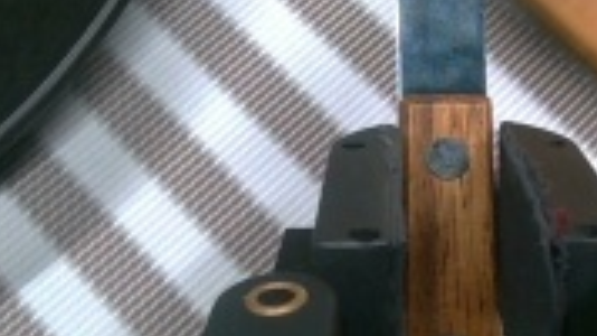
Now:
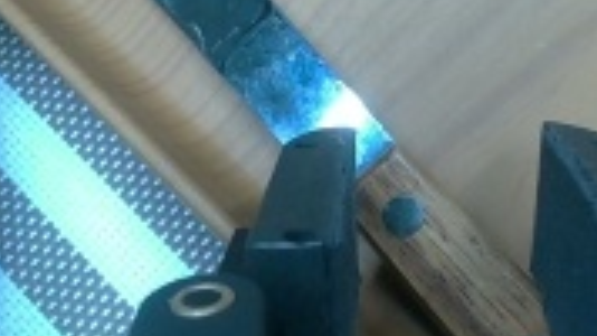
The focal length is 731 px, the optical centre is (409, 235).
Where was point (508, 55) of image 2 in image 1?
out of view
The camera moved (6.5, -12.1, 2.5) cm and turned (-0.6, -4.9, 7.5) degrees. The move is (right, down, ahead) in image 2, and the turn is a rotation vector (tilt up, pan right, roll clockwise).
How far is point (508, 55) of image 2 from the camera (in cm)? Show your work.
Match in image 1: out of view, so can't triangulate
Estimated depth ≈ 12.7 cm
